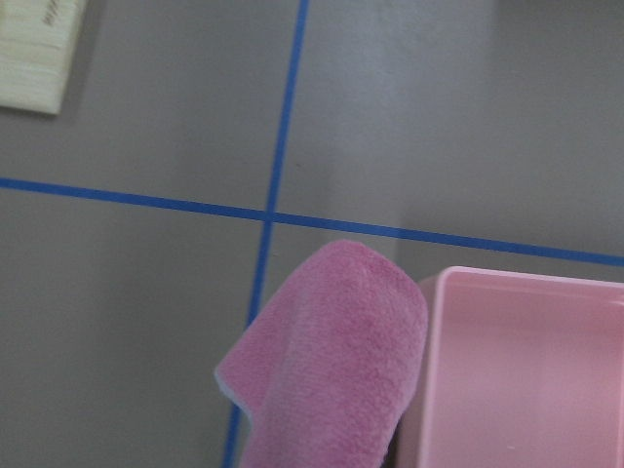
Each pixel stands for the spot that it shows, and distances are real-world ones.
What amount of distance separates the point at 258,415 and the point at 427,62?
0.398 meters

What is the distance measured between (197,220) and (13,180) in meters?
0.185

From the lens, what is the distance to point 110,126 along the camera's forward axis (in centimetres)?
45.5

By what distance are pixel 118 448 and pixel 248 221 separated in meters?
0.249

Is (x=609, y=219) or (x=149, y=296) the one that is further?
(x=609, y=219)

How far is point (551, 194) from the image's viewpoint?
47.3 cm

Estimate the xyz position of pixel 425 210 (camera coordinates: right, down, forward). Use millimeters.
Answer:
(116, -23, 464)

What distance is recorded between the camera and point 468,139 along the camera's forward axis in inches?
18.64

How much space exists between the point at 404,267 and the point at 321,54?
0.239 m

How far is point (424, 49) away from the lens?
48.0 centimetres

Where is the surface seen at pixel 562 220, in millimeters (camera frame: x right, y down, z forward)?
(260, -12, 471)

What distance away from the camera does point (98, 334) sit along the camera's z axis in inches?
17.20

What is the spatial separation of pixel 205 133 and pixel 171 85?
0.061 m

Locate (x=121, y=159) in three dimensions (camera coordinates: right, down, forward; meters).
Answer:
(-0.193, -0.073, 0.453)

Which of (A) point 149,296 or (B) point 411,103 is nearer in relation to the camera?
(A) point 149,296

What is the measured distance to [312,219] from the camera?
1.498ft

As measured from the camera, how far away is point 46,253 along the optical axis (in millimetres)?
441

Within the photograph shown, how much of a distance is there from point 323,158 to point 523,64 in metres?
0.240

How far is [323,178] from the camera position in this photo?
18.17 inches

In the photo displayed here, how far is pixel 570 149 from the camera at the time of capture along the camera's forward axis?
0.479m
